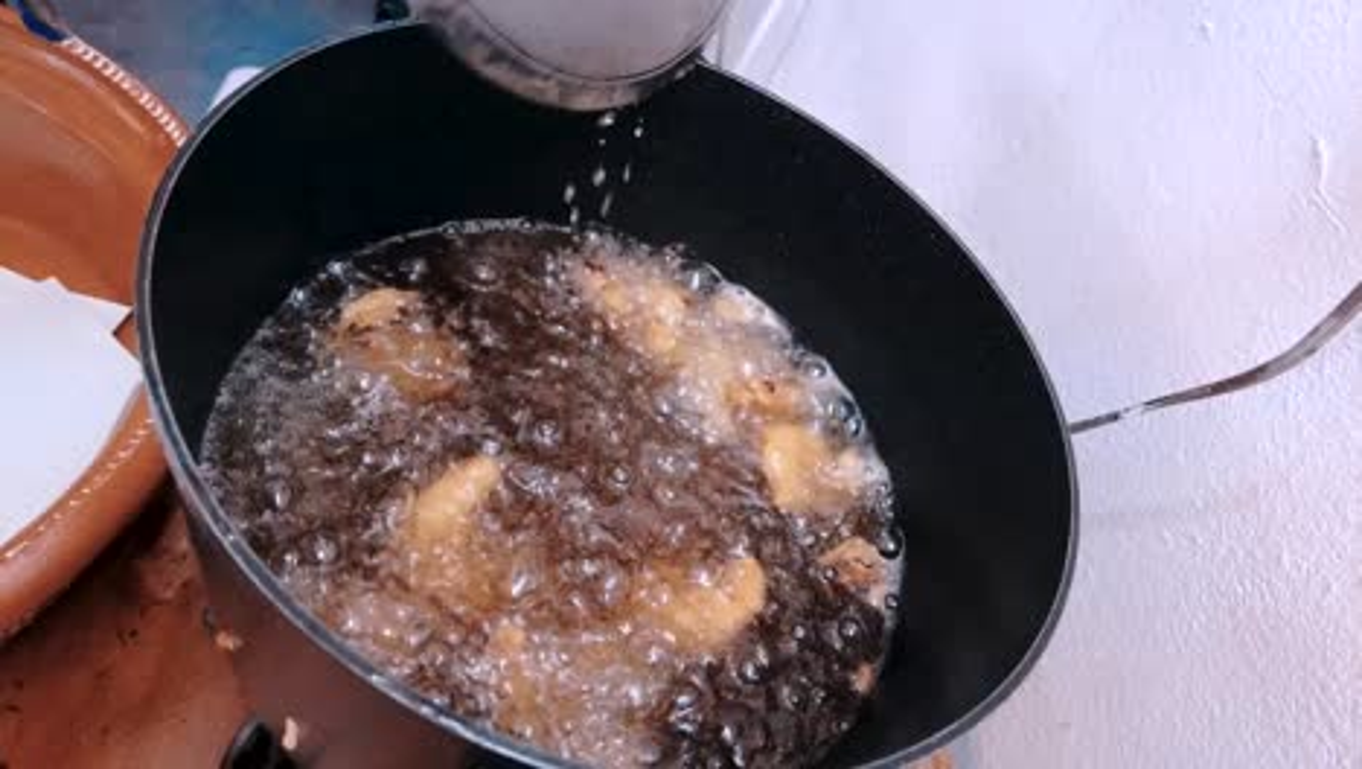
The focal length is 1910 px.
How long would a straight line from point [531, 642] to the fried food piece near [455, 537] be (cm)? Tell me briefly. About 4.1 centimetres, straight-line.
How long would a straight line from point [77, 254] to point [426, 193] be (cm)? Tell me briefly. About 14.1 centimetres, straight-line.
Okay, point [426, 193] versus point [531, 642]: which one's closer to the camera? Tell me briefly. Going with point [531, 642].
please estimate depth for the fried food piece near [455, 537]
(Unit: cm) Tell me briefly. The camera is 57.8 centimetres from the fried food piece near [455, 537].
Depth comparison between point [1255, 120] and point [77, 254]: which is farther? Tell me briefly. Point [77, 254] is the farther one.
